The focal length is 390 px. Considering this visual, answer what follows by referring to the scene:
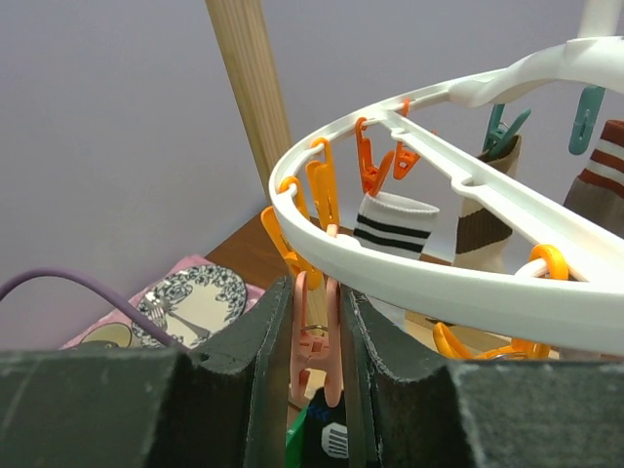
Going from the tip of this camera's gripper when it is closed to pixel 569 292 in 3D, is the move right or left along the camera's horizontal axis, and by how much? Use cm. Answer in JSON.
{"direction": "right", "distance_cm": 6.1}

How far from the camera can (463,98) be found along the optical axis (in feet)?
0.96

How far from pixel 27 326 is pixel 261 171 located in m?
0.53

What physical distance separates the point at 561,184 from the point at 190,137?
0.68 m

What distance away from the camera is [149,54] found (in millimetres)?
661

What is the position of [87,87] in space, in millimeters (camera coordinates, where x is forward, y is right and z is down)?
(599, -368, -241)

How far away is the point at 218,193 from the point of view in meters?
0.89

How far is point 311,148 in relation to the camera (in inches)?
10.28

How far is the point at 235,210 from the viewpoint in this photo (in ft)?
3.11

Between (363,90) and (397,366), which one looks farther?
(363,90)

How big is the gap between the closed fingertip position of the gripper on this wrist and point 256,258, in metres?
0.70

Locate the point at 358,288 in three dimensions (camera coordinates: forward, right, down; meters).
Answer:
(0.126, 0.013, 0.016)

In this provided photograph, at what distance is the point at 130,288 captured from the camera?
77.1cm

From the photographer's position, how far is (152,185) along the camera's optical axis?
74.3 cm

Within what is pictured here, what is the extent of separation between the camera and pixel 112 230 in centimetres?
70.6

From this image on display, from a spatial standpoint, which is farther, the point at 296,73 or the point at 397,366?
the point at 296,73

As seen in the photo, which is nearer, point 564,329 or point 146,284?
point 564,329

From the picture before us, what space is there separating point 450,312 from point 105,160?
2.303 feet

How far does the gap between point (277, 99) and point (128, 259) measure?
0.53m

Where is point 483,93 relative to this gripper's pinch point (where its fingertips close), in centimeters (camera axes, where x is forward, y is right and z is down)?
(11.8, 11.6, -12.1)

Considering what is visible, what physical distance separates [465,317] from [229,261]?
77.0 centimetres

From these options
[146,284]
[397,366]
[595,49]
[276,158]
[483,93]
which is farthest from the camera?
[146,284]

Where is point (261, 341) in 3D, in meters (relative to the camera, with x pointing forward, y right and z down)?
(0.088, -0.013, 0.023)

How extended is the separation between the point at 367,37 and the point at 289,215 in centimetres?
58.3

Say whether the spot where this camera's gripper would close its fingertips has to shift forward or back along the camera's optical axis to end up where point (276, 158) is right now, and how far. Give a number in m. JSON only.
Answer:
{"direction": "forward", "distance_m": 0.255}

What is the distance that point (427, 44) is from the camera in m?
0.59

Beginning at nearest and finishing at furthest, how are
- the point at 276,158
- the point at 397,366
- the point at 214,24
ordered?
the point at 397,366
the point at 214,24
the point at 276,158
